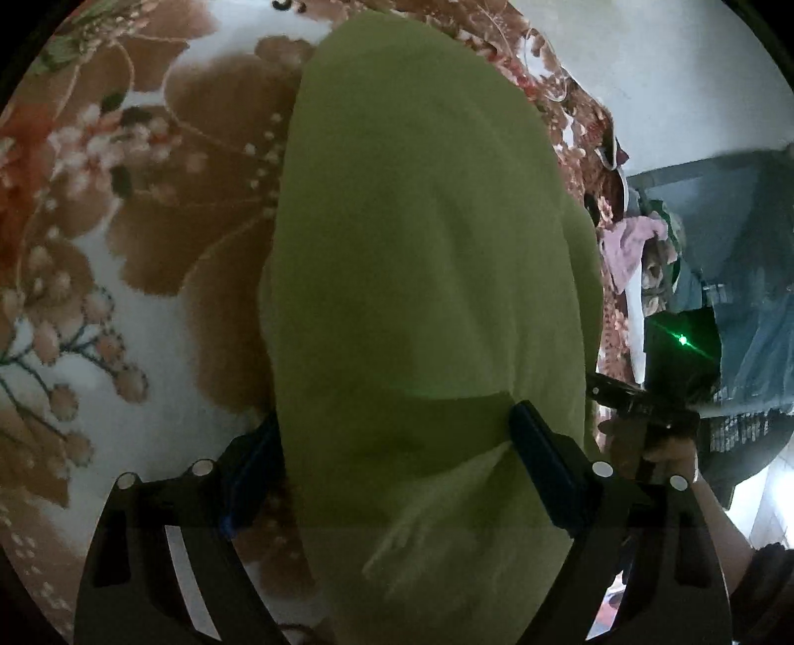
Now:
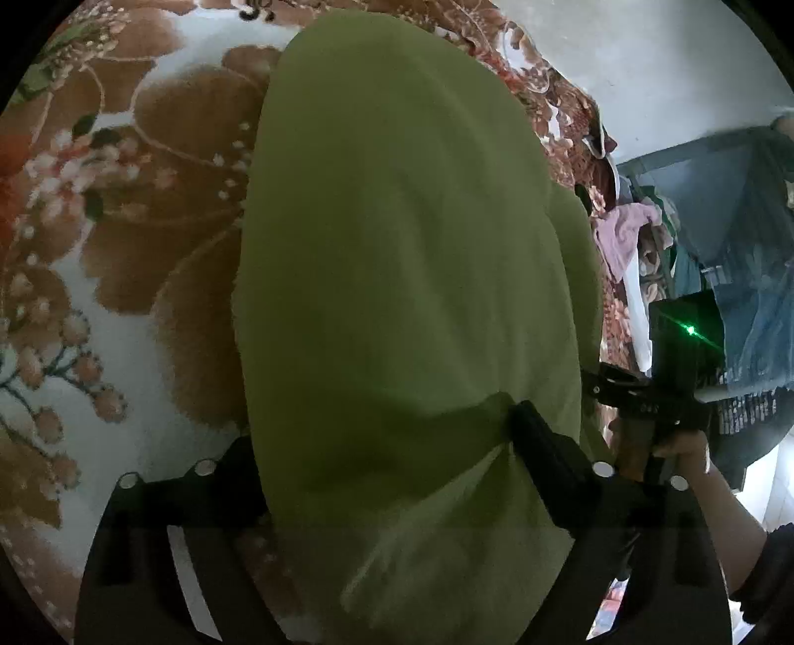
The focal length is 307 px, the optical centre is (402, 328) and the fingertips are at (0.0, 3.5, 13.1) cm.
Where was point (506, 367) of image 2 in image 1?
[520, 366]
